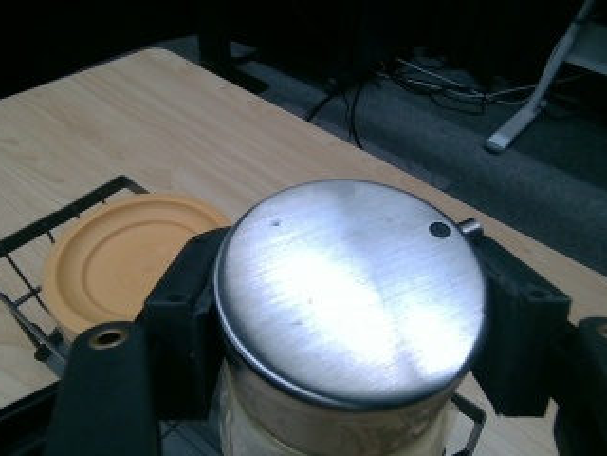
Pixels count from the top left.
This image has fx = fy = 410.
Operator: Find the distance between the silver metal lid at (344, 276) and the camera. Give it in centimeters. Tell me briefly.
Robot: Depth: 6.8 centimetres.
